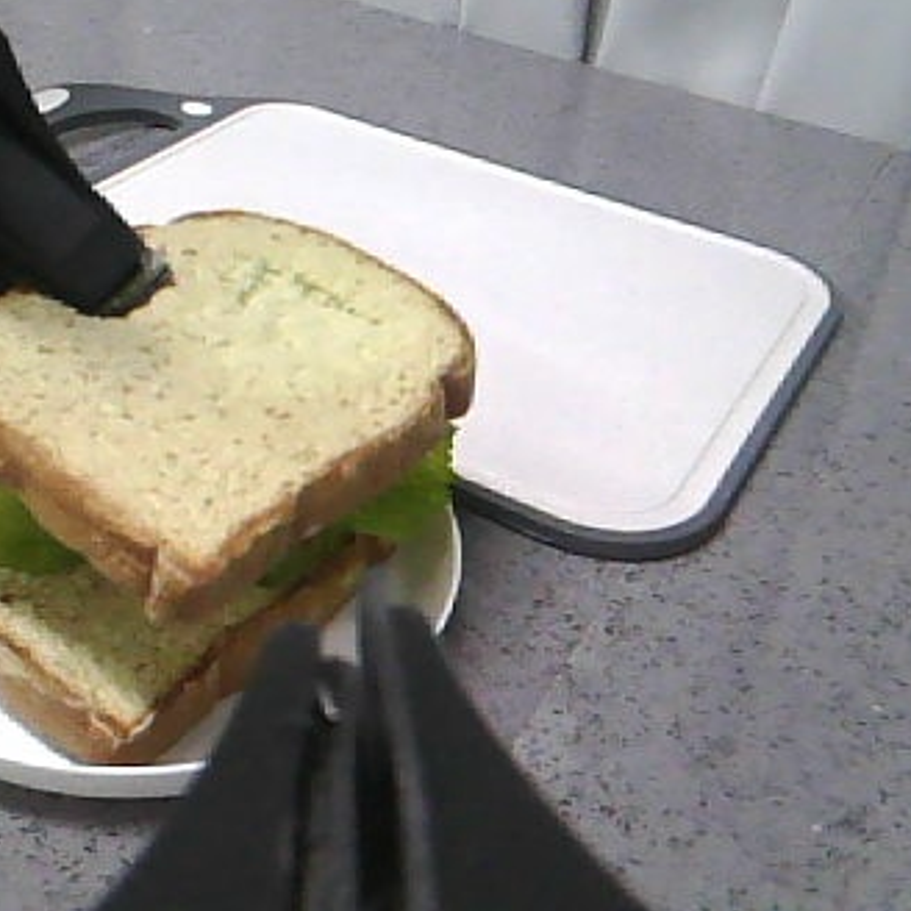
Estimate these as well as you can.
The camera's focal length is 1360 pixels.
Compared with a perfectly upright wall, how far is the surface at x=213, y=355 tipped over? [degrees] 86
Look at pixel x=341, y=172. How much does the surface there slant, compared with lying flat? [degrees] 0
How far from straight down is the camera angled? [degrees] 54
